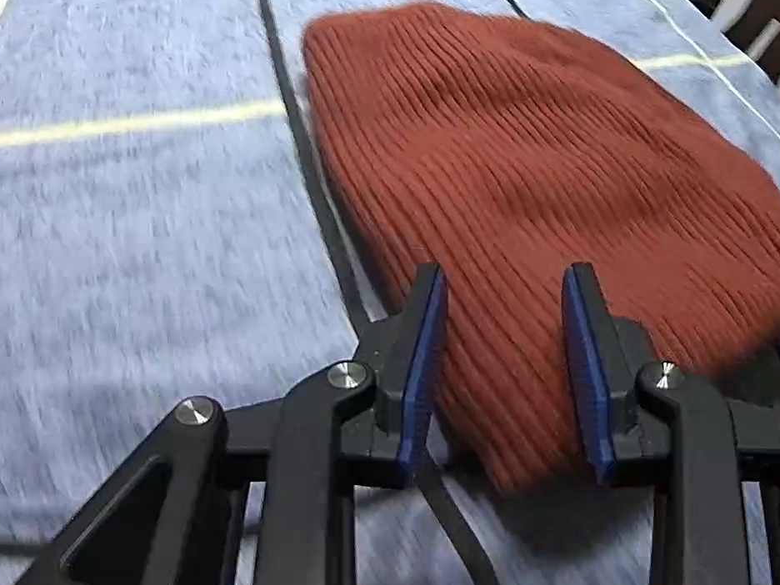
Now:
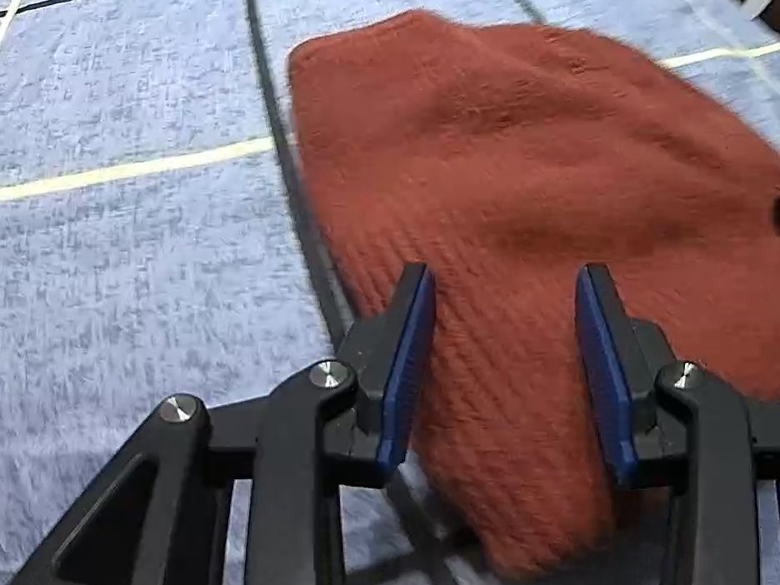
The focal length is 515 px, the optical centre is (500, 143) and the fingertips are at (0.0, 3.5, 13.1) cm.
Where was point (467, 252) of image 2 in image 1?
[466, 214]
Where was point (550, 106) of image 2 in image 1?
[540, 94]
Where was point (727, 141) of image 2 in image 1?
[695, 139]
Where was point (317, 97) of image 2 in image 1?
[330, 69]
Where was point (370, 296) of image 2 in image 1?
[379, 248]
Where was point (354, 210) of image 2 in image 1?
[363, 171]
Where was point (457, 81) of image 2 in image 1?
[457, 65]
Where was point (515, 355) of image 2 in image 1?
[508, 304]
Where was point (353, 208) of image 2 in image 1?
[362, 169]
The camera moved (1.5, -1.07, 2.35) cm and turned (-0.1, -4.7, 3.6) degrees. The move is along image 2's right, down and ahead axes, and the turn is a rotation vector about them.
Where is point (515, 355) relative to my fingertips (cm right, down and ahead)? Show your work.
In image 1: (508, 304)
Lens distortion: too large to triangulate
Depth by eye ≈ 11.4 cm
Right of the camera ≈ 0.4 cm
Down from the camera ≈ 5.0 cm
From the fingertips = (right, down, depth) − fingertips = (0.4, 5.0, 11.4) − (0.0, 3.5, 13.1) = (0.4, 1.5, -1.7) cm
Would the fingertips close on that exact spot? maybe
